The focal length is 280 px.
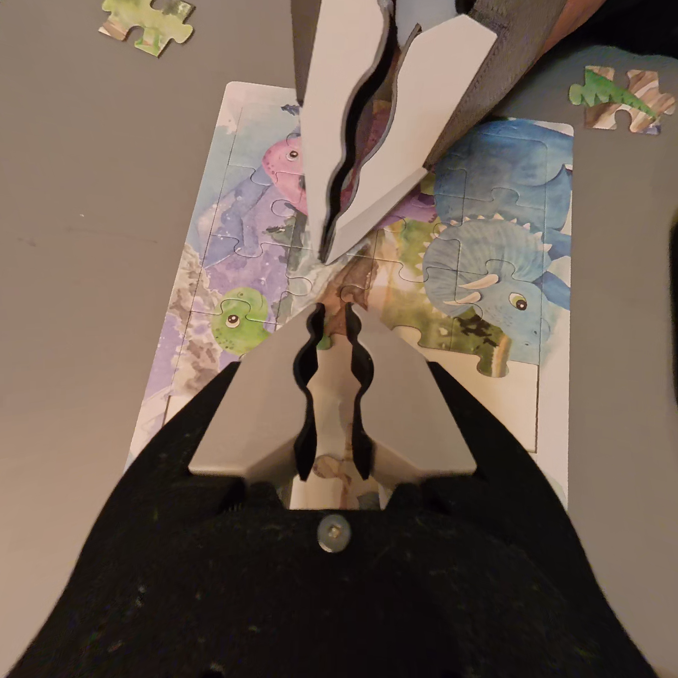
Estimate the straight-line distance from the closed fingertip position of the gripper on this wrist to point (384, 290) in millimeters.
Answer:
29

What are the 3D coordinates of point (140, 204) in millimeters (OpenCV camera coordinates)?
(-116, -79, 166)

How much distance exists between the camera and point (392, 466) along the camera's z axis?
2.68 inches

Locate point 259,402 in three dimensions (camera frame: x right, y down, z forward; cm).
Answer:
(-2.3, 1.8, 8.1)

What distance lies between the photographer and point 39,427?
0.145 meters

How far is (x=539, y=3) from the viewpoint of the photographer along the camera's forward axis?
3.36 inches

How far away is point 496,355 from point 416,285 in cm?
5.6

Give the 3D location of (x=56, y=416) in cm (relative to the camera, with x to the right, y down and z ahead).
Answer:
(-14.5, 4.0, 14.6)

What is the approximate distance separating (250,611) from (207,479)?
2.8 cm

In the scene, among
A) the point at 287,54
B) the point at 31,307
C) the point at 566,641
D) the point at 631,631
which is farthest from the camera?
the point at 287,54

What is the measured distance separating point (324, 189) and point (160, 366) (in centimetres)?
12.2

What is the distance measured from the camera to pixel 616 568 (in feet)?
0.438

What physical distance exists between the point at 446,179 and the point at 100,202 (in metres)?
0.204

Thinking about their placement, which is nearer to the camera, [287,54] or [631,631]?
[631,631]

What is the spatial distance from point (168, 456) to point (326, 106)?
0.134 meters

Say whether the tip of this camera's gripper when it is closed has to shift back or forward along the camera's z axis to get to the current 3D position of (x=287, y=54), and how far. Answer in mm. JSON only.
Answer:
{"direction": "forward", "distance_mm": 32}

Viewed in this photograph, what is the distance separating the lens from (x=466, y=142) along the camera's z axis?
0.569 ft

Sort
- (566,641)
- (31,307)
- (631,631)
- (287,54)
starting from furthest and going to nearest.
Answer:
(287,54) > (31,307) > (631,631) > (566,641)

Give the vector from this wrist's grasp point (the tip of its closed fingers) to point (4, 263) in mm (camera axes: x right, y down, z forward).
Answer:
(-188, -28, 7)

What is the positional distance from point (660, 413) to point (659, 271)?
0.257 ft

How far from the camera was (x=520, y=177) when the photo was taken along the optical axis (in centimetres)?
16.9

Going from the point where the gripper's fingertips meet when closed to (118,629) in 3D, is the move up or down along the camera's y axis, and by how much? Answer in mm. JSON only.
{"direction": "down", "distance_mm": 55}

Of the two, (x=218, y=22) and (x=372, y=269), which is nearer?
(x=372, y=269)

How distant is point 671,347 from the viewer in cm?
15.2

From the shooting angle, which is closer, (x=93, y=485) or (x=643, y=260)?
(x=93, y=485)

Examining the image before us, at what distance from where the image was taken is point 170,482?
0.202 feet

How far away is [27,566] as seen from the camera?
13.3 centimetres
